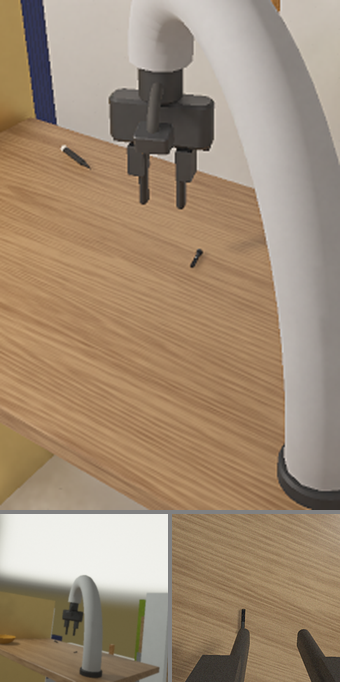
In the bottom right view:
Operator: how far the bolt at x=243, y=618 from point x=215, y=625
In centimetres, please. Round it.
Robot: 5 centimetres
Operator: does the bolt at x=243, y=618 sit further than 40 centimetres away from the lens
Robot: no
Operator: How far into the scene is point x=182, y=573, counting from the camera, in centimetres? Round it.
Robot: 21 centimetres
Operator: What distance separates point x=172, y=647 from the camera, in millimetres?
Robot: 241 millimetres
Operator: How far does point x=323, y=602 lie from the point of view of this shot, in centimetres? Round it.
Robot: 22 centimetres
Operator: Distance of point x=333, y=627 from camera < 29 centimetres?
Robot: yes
